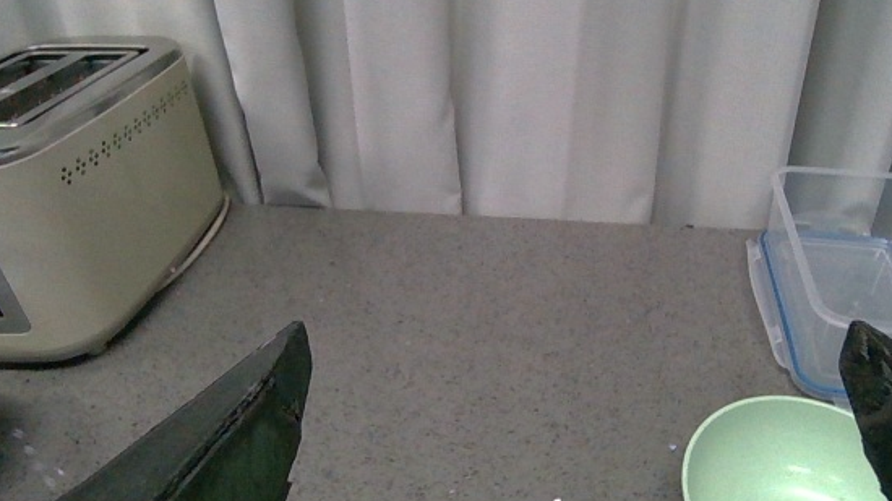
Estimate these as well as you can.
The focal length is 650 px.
Query: how much sideways and how much vertical for the gripper to target the green bowl seen at (x=793, y=495)
Give it in cm.
Result: The offset is 15.9 cm to the right and 27.5 cm down.
Query: would 11 cm of forward travel leave the gripper short of the green bowl seen at (x=793, y=495)
Result: yes
